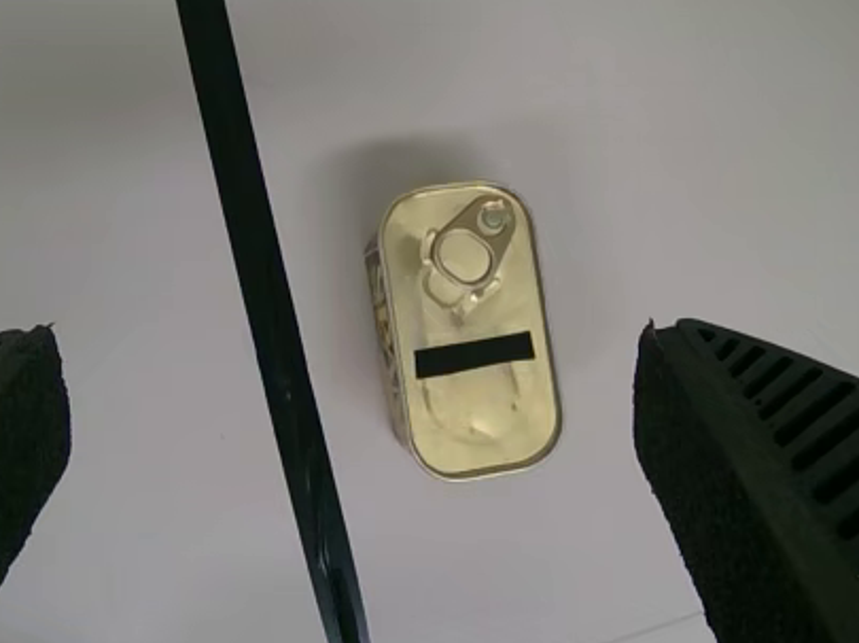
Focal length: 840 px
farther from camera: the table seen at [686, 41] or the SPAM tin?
The table

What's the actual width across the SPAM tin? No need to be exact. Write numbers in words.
Six centimetres

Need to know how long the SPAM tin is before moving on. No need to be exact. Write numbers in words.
Ten centimetres

